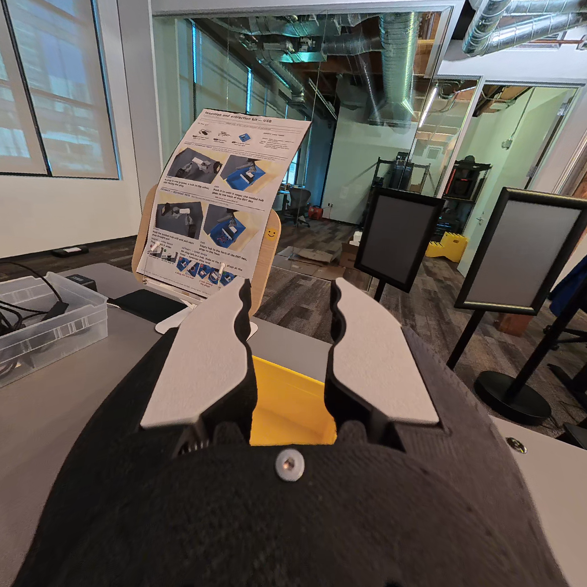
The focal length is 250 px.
[request] What distance is point x=401, y=333 from the camera at (mm)?
[reply] 90 mm.
[request] which one closer to camera, point x=245, y=315 or point x=93, y=67?
[reply] Point x=245, y=315.
[request] Say the depth of point x=204, y=163. Answer in mm.
[reply] 535 mm.
[request] From the camera, how far is point x=109, y=446 (mm)?
[reply] 57 mm.
[request] Can you tell how far point x=66, y=247 is from the camera (mm)?
[reply] 2703 mm.
[request] depth from camera for point x=487, y=49
Answer in mm.
[reply] 2375 mm.
[request] Let me check the distance from point x=401, y=333 to point x=109, y=446. Answer in mm.
[reply] 90 mm.
[request] Determine the distance from point x=487, y=49 to point x=66, y=247. Answer in mm.
[reply] 4753 mm.
